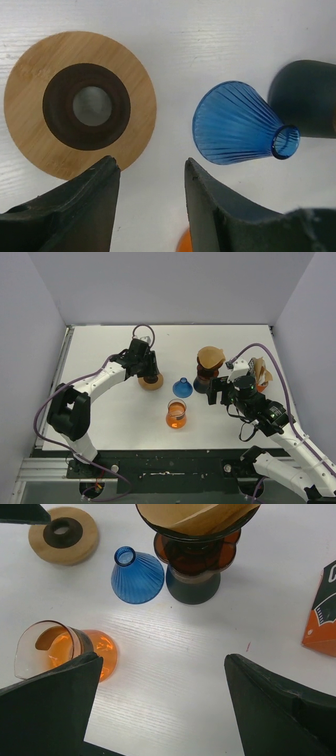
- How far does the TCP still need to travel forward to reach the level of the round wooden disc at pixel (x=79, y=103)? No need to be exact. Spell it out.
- Sixty-nine millimetres.
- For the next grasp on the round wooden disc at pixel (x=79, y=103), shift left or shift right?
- Left.
